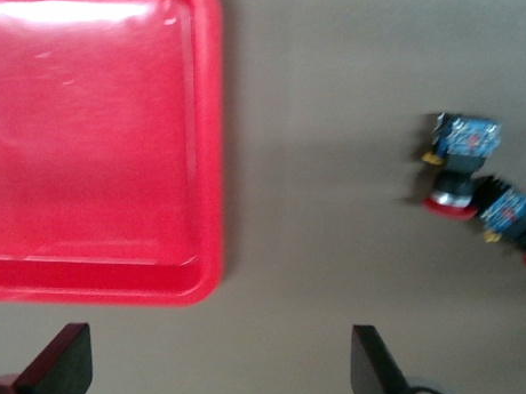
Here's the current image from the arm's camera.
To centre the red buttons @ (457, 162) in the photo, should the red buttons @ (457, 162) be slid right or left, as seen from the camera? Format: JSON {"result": "left"}
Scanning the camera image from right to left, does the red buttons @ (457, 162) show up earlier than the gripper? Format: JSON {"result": "yes"}
